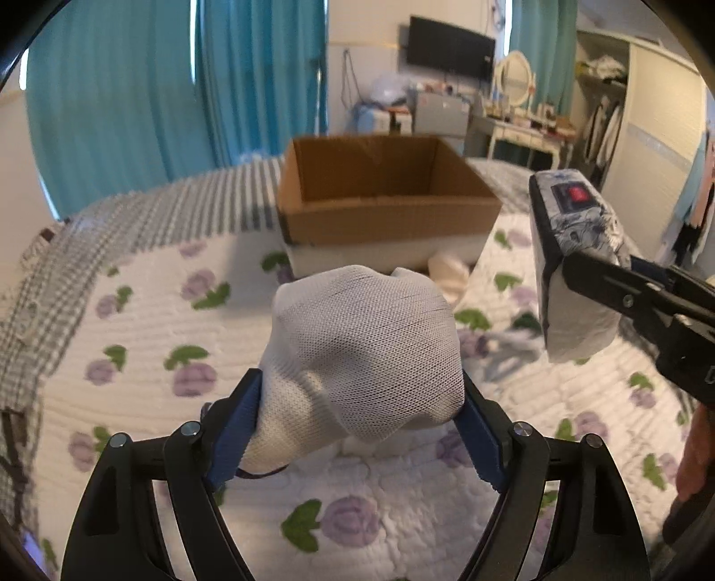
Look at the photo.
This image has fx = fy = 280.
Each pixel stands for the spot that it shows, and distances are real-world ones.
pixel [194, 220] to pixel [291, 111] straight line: 182 cm
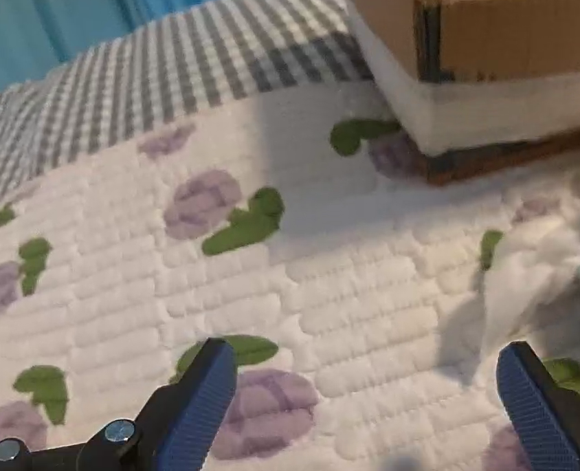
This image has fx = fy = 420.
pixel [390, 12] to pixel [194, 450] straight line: 19 cm
